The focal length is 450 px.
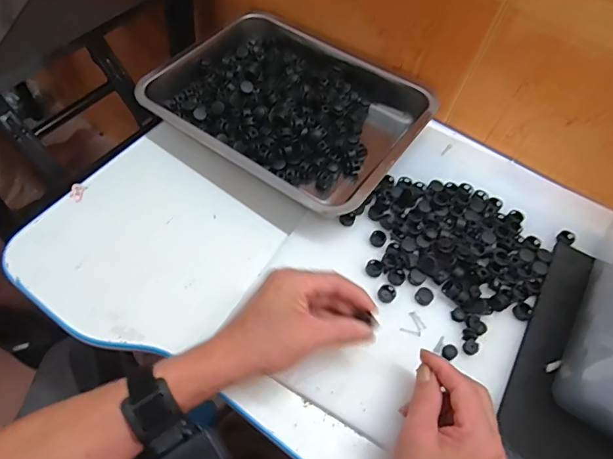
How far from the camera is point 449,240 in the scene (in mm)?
484

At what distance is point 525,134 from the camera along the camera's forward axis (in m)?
0.567

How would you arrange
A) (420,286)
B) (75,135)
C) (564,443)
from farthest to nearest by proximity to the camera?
(75,135), (420,286), (564,443)

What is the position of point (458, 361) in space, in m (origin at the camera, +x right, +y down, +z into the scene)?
(0.142, 0.124, 0.436)

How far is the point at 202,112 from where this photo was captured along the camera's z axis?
55.8cm

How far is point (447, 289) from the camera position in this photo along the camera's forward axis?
46.2 centimetres

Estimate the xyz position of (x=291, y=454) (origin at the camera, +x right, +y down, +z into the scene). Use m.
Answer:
(-0.013, 0.193, 0.392)

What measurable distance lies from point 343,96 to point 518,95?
0.676 feet

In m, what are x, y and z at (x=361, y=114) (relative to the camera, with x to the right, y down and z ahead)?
(0.071, -0.150, 0.592)

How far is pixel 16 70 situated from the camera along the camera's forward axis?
0.459 meters

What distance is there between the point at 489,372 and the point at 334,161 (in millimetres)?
272

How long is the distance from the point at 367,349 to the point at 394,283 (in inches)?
3.04

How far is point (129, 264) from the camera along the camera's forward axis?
468 mm

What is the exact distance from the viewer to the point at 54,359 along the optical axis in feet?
1.998

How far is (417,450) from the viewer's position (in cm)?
33.2

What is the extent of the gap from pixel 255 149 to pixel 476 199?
26.1 centimetres

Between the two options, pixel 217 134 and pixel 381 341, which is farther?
pixel 217 134

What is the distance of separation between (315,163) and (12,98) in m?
1.284

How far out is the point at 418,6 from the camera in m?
0.542

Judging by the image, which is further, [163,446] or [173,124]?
[173,124]

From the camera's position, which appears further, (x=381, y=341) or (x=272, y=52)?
(x=272, y=52)

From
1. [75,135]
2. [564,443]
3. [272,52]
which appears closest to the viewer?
[564,443]

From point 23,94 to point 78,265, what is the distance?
1.202 meters
